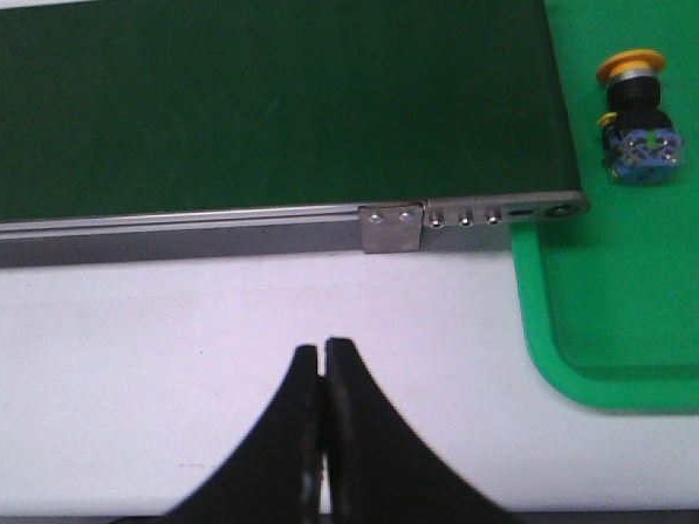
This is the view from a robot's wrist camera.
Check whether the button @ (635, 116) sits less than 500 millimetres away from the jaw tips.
Yes.
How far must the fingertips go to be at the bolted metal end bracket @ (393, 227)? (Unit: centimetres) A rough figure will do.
20 centimetres.
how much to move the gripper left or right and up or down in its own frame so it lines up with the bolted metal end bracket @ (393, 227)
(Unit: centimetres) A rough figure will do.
3 centimetres to the right and 4 centimetres down.
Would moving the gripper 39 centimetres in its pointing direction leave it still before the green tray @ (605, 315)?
No.
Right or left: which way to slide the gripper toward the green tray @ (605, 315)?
Right.
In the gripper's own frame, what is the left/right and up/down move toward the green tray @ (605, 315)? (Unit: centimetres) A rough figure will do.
15 centimetres to the right and 9 centimetres down.
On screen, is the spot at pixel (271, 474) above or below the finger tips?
Below.
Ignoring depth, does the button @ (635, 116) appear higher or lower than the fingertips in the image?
Higher.
